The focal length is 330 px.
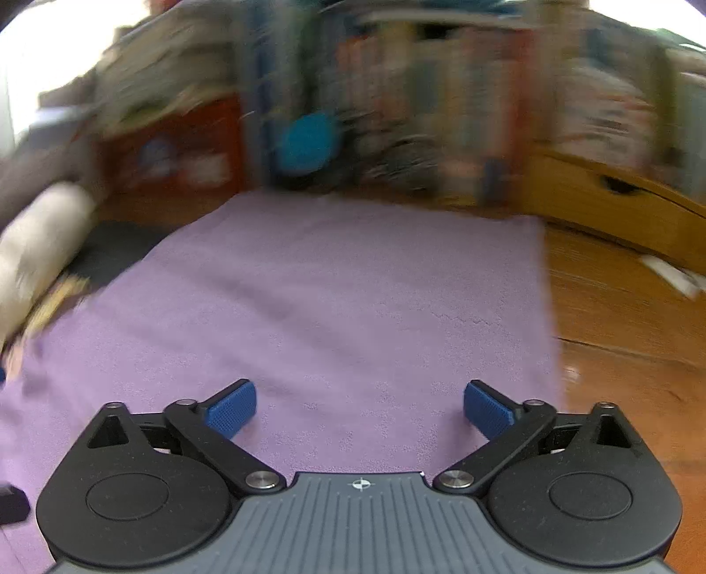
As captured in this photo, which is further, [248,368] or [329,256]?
[329,256]

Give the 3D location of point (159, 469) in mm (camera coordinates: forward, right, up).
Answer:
(50, -39, -32)

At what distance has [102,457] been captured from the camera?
0.048m

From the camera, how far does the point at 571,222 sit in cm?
32.4

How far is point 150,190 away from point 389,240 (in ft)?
1.470

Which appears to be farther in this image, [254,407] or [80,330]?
[80,330]

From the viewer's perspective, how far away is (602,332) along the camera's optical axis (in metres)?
0.212

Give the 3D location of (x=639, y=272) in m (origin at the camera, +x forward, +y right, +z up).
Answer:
(0.286, 0.330, 0.038)

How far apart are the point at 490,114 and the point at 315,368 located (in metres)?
0.349

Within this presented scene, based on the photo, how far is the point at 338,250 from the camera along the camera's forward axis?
0.290 meters

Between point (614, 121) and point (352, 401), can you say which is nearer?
point (352, 401)

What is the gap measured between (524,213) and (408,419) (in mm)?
304

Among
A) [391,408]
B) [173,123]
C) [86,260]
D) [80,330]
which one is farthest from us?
[173,123]

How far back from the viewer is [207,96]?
1.015 ft

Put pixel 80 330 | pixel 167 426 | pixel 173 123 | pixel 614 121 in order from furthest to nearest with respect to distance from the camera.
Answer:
pixel 173 123
pixel 614 121
pixel 80 330
pixel 167 426

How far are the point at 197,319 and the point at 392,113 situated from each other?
327 mm

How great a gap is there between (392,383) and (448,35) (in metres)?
0.386

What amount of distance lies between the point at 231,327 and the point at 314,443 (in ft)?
0.334

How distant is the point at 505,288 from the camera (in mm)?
242

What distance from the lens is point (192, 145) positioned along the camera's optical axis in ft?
1.316

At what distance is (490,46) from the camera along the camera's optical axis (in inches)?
10.80

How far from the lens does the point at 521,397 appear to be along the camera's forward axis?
16.4 cm

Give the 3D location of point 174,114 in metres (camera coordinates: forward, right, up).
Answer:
(0.300, -0.222, 0.228)
